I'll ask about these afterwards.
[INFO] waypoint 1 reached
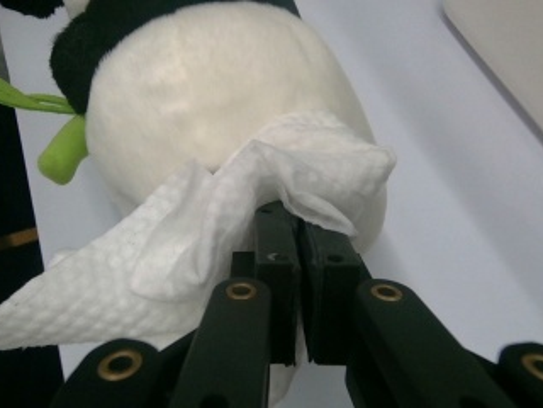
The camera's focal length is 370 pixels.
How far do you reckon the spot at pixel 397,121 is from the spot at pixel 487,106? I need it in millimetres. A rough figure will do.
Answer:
About 72 millimeters apart.
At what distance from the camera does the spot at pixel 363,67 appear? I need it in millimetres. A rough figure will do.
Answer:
The depth is 296 millimeters.
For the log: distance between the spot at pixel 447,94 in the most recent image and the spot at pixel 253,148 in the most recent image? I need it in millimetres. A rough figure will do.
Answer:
The distance is about 252 millimeters.
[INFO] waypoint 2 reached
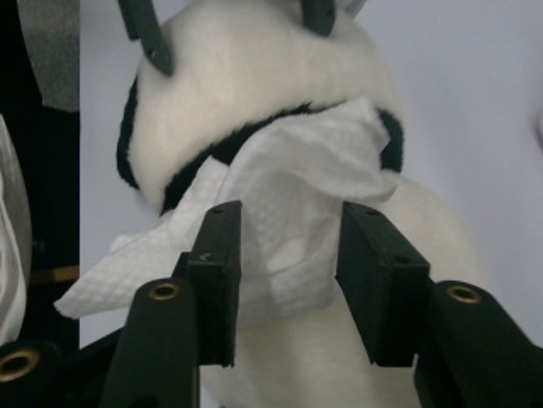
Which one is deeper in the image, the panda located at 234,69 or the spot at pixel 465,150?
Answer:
The spot at pixel 465,150 sits farther back.
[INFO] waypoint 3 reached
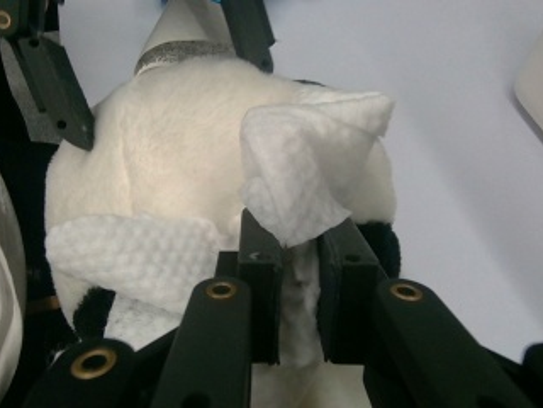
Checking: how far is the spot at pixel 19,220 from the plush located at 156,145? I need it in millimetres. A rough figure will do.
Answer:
It's about 291 millimeters.
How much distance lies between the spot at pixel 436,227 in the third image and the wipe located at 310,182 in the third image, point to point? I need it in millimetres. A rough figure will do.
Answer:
Just about 193 millimeters.
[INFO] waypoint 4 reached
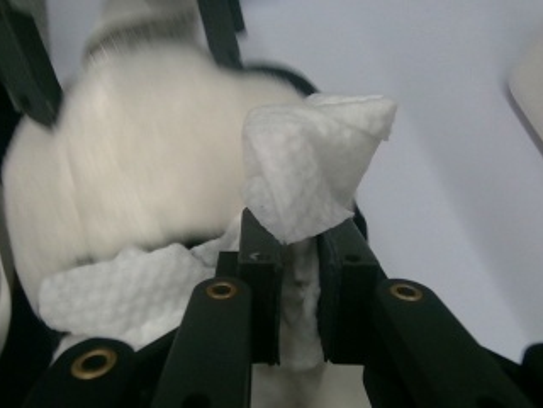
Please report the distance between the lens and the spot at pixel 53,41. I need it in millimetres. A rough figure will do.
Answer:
The spot at pixel 53,41 sits about 315 millimeters away.
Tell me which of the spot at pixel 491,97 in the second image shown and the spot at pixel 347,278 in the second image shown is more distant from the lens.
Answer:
That would be the spot at pixel 491,97 in the second image shown.
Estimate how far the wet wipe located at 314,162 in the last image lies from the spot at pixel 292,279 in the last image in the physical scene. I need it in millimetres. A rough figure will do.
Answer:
It comes to 28 millimeters.
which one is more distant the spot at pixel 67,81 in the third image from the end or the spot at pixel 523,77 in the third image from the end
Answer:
The spot at pixel 67,81 in the third image from the end is farther.
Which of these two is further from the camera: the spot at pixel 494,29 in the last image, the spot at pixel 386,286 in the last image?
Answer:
That would be the spot at pixel 494,29 in the last image.
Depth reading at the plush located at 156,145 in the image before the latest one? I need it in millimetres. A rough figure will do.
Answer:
Depth: 122 millimeters.
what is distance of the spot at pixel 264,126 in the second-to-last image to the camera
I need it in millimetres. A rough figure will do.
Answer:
The spot at pixel 264,126 in the second-to-last image sits about 81 millimeters away.
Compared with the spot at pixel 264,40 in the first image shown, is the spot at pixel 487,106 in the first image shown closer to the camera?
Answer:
no
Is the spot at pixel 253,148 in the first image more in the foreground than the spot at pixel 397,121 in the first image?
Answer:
yes
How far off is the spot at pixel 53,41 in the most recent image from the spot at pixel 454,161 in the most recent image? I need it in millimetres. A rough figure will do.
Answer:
My estimate is 348 millimeters.
